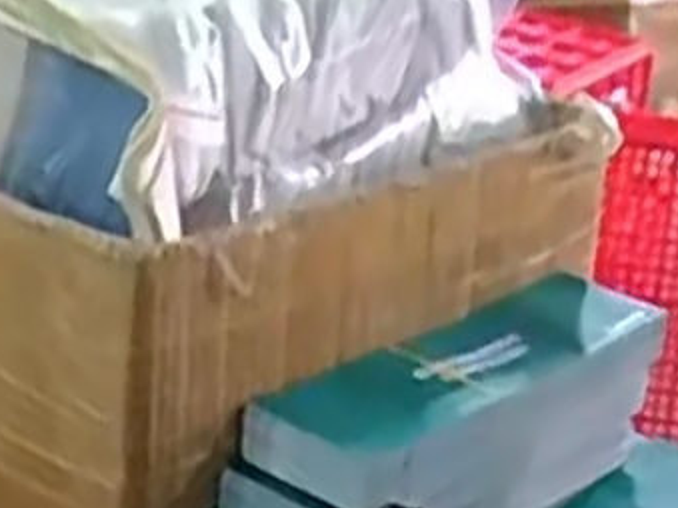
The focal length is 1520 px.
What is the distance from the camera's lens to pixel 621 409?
0.892 m

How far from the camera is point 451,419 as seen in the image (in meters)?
0.796

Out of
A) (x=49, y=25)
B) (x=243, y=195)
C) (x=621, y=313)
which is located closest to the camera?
(x=49, y=25)

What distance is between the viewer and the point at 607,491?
0.893 metres

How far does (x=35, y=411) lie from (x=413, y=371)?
201 mm

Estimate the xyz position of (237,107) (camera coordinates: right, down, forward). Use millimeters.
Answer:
(-50, -73, 775)

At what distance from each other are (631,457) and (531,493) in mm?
82

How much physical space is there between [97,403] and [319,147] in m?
0.198

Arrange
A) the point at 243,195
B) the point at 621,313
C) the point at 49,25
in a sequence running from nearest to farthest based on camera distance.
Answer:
the point at 49,25
the point at 243,195
the point at 621,313

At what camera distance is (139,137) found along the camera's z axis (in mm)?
698

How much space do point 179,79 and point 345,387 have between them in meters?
0.184

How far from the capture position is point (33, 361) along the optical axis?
0.748 m

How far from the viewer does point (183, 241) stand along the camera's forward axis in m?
0.714

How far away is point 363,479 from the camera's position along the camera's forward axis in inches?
28.69

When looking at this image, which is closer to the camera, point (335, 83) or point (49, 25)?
point (49, 25)

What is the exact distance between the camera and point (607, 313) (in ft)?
2.982

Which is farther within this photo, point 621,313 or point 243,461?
point 621,313

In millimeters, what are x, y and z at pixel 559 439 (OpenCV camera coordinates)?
(127, 106, 863)

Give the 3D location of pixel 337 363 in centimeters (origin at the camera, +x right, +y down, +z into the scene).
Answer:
(-0.1, 5.9, 82.4)

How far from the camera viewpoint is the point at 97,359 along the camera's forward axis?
2.371ft

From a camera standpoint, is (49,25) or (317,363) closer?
(49,25)

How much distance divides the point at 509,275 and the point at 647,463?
0.465ft

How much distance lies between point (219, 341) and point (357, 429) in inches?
3.18
